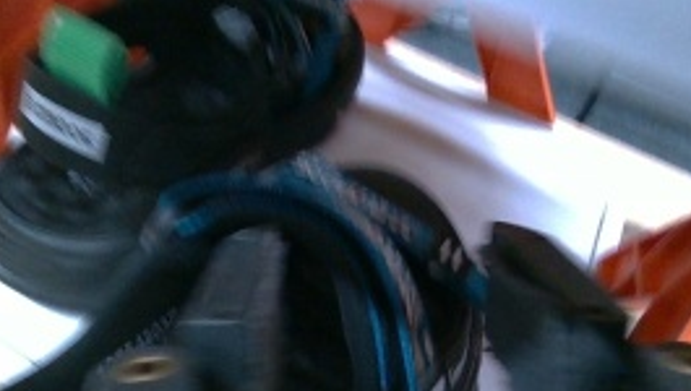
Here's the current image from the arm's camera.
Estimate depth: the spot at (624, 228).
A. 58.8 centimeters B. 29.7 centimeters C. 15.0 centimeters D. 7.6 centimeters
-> B
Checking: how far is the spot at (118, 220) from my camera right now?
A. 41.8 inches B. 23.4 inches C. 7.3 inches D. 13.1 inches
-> C
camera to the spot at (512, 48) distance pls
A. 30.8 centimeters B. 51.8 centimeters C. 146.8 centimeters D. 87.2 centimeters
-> A
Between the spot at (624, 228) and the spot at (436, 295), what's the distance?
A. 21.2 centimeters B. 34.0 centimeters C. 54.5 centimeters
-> A
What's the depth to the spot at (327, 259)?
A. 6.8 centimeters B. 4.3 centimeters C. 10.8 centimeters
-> C
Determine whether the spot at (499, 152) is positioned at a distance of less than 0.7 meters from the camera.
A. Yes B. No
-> A
